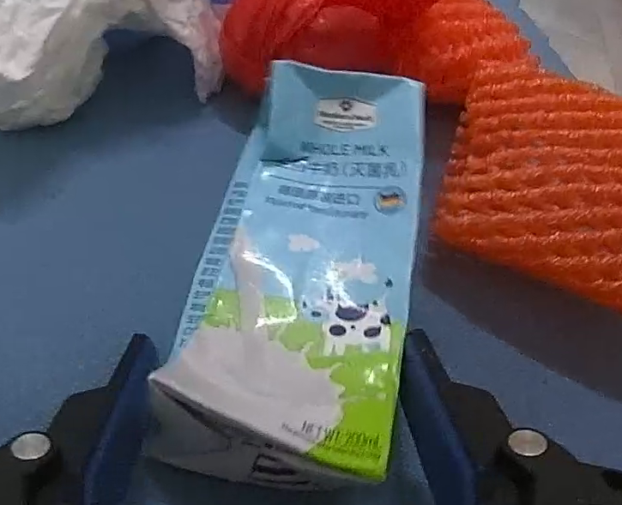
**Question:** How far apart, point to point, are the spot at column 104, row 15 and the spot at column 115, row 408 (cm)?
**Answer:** Approx. 11.6 cm

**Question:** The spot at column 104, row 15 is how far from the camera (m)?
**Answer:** Approx. 0.138 m

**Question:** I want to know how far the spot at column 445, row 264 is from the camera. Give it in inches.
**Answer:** Approx. 6.2 in

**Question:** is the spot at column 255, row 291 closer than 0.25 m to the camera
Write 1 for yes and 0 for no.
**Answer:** 1

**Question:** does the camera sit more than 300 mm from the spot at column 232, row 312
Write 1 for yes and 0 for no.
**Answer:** 0

